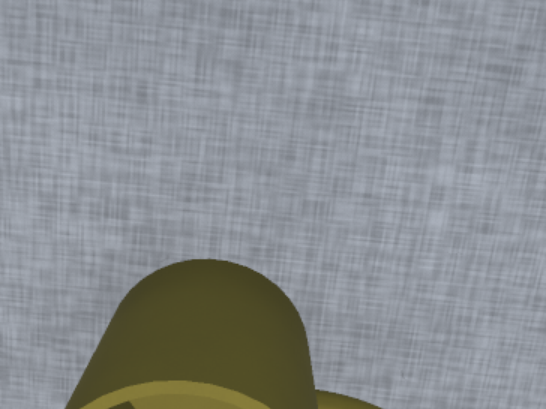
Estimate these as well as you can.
How far does the spot at (93,363) lie from the point of view of this shot? Measure in cm. Answer in JSON. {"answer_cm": 16.5}
How far away from the viewer does the spot at (396,214) sit? Measure in cm. Answer in JSON. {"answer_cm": 21.2}
please estimate depth for the spot at (297,220)
Measure in cm. Answer in JSON. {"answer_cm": 21.2}
How much distance separates the camera from the spot at (213,147)? Measure in cm. Answer in JSON. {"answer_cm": 20.6}
What is the distance between the spot at (93,363) and the spot at (213,147), measured point to point? Measure in cm. Answer in JSON. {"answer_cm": 7.4}
From the camera, how far is the spot at (477,29)? Measure in cm. Answer in JSON. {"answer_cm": 20.0}
Compute the depth of the spot at (510,324) in camera coordinates. Measure in cm. Answer in JSON. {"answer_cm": 22.1}
